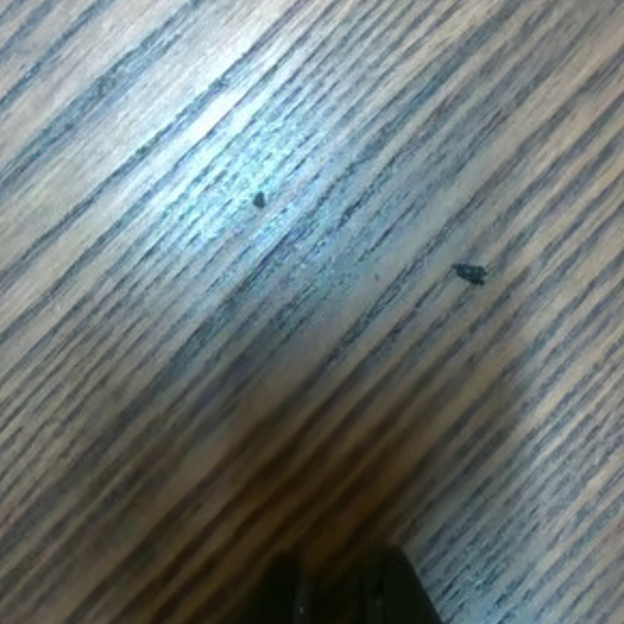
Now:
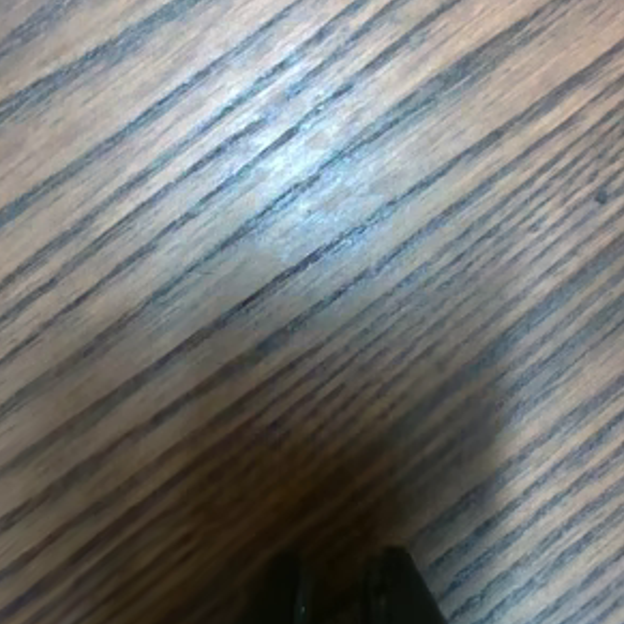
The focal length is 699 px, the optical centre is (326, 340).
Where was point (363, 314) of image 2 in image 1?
[30, 354]
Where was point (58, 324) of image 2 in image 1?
out of view
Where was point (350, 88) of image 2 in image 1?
out of view
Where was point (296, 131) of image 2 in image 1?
out of view
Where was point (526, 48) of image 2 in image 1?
[162, 59]
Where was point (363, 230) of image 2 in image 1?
[18, 269]
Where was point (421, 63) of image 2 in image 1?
[55, 90]
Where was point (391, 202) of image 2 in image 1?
[43, 237]
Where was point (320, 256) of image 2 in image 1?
out of view
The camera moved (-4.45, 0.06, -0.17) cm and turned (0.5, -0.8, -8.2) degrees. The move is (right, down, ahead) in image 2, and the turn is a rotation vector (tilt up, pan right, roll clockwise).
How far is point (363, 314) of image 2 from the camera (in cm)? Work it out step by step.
Same point in image 1: (30, 354)
Lens distortion: small
Without the rotation = (30, 354) rotated by (-0.5, 0.8, 8.2) degrees = (42, 319)
Shift in x = 42 − 363 = -321 px
Pixels from centre = 42 − 326 = -284 px
Depth = (focal length × move right − pixels from centre × move ahead) ÷ shift = (699 × (-4.45) − (-284) × (-0.17)) ÷ (-321) = (-3110.55 − 48.28) ÷ (-321) = -3158.83 ÷ (-321) = 9.8 cm
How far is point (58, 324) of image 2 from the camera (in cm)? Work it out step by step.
Same point in image 1: out of view, so can't triangulate
Depth by eye ≈ 9.6 cm
